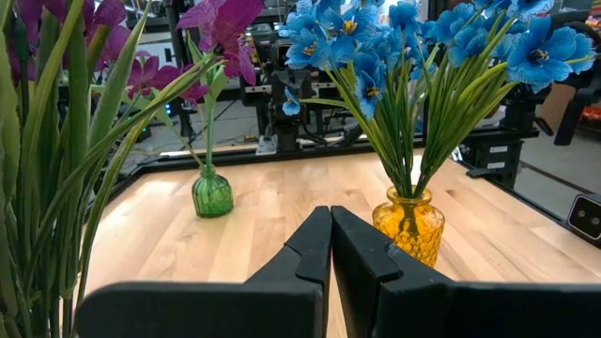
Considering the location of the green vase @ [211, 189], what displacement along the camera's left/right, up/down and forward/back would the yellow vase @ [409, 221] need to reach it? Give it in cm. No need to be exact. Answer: left by 26, up by 2, forward by 20
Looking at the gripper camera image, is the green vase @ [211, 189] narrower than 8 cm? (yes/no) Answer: yes
